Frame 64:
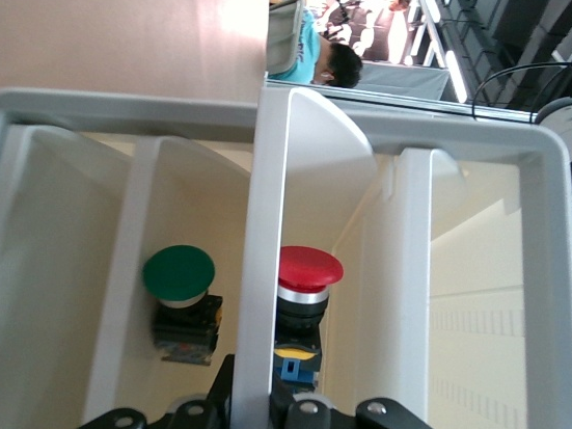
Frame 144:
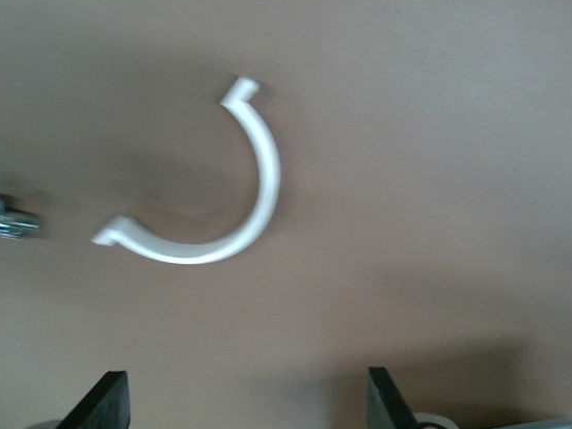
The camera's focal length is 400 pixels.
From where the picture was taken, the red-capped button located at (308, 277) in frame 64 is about 7.0 inches away.
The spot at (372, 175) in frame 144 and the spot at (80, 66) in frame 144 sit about 9.9 inches from each other.
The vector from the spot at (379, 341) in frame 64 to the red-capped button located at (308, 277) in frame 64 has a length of 1.7 inches.
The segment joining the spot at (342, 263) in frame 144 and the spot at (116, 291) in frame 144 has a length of 8.8 inches.
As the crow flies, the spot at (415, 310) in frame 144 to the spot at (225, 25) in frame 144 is 11.9 inches.
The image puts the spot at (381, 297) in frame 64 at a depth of 7.2 inches.
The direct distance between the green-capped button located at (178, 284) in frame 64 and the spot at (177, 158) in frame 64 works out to 2.7 inches.
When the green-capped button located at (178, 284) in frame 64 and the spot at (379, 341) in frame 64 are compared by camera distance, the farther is the green-capped button located at (178, 284) in frame 64.
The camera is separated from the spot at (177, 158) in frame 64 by 8.5 inches.
